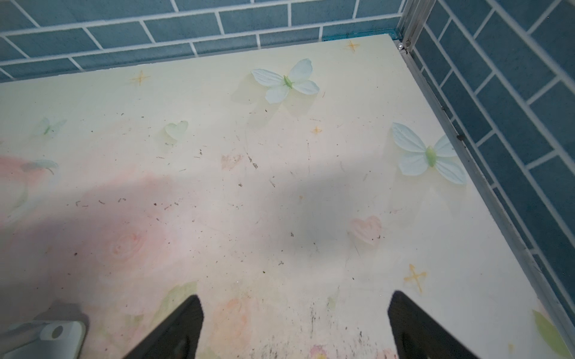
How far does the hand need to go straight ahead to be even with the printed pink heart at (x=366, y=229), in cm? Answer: 13.2 cm
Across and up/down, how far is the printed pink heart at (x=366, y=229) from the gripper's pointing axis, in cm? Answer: 9.0 cm to the right and 6.3 cm down
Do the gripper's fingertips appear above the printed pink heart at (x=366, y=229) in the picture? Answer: no
